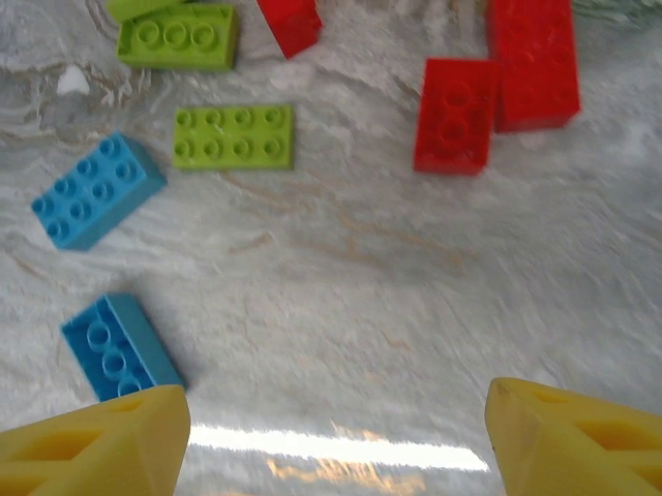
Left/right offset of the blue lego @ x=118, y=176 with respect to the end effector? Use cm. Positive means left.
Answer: 10.8
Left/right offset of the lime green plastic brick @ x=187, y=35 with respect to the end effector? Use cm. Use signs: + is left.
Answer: 7.8
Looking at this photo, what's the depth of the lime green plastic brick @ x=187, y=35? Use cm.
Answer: 21.4
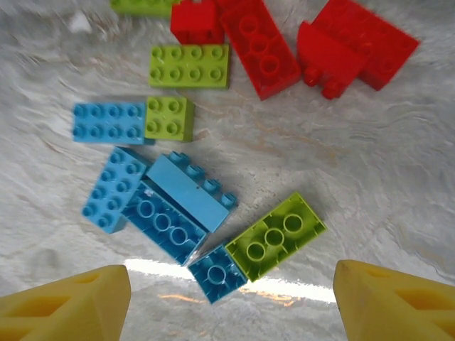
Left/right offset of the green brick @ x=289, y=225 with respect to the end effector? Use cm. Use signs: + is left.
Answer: -4.1
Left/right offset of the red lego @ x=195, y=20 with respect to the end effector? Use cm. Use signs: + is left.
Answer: 2.3
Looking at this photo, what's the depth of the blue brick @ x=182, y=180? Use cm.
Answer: 19.1
